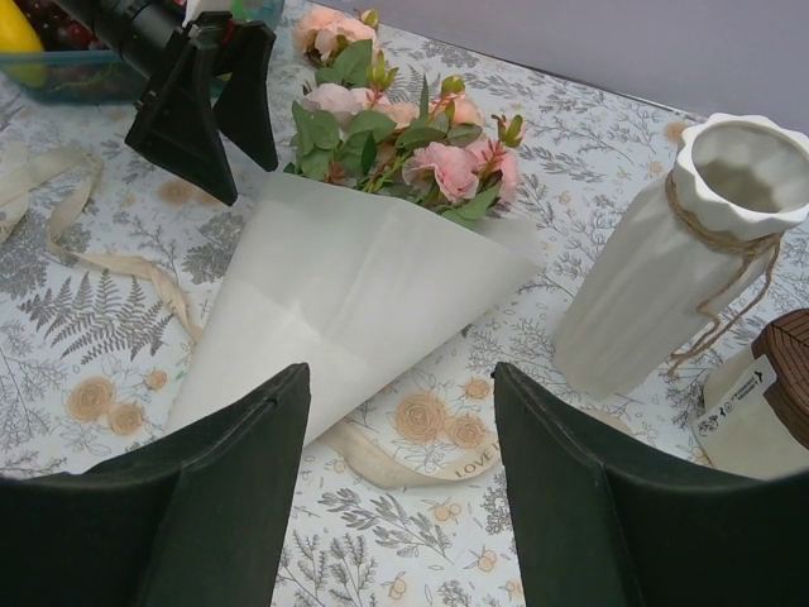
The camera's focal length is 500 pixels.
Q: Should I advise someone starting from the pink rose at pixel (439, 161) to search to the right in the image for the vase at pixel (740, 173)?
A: Yes
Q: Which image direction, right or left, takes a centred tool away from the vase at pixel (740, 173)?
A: Left
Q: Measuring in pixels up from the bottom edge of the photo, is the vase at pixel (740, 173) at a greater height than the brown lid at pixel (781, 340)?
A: Yes
